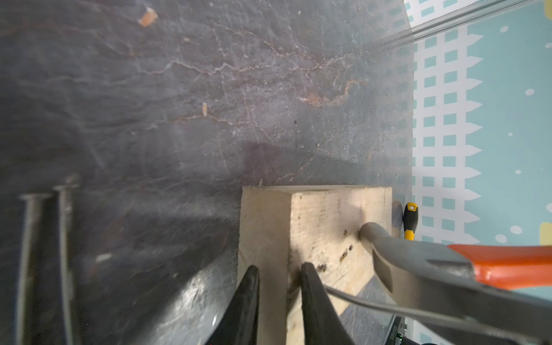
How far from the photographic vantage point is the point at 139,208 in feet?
0.257

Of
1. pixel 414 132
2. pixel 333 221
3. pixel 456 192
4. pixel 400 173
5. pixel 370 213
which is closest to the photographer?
pixel 333 221

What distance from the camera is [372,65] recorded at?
300 mm

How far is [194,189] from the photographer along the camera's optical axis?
9.5cm

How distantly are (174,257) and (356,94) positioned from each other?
257 millimetres

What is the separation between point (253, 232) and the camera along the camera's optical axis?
106mm

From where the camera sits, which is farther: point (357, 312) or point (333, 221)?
point (357, 312)

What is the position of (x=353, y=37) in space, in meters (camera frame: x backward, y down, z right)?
(-0.243, -0.153, 0.094)

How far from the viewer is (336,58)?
0.208m

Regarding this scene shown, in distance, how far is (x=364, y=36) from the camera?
0.274 meters

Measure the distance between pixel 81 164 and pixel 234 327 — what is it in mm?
72

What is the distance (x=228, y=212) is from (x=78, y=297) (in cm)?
6.2

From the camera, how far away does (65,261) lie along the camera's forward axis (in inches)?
2.50

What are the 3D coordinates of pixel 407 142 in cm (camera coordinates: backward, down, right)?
(-54.0, -6.6, 36.2)

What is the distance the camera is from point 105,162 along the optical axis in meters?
0.070

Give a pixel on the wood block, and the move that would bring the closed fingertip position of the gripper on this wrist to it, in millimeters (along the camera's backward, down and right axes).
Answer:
(328,214), offset (-20, -24, 30)

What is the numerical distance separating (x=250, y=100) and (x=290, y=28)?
0.073 meters

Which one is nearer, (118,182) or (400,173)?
(118,182)
